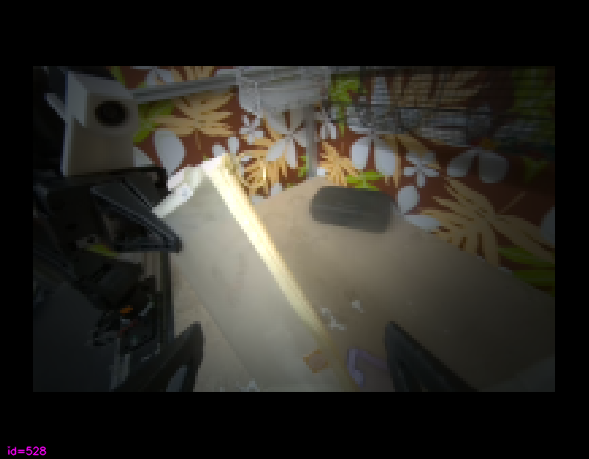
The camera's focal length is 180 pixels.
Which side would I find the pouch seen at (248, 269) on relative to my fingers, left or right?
left
